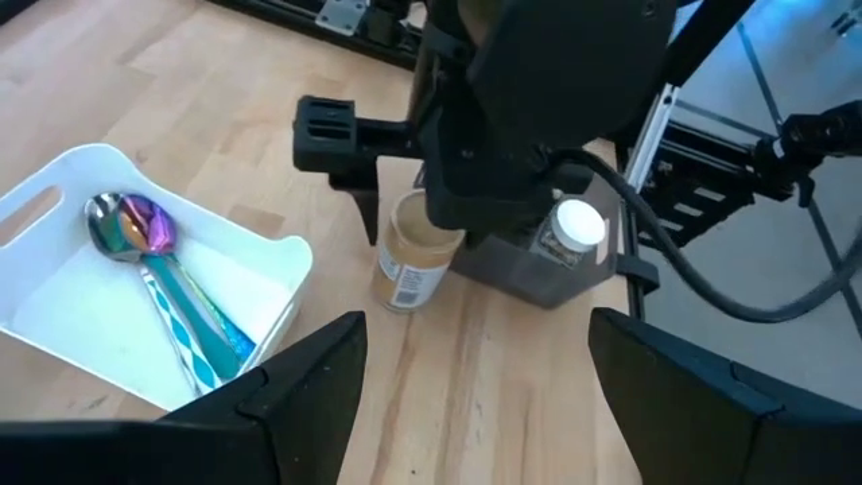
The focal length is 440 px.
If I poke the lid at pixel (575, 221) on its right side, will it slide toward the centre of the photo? yes
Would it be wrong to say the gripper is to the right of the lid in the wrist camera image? yes
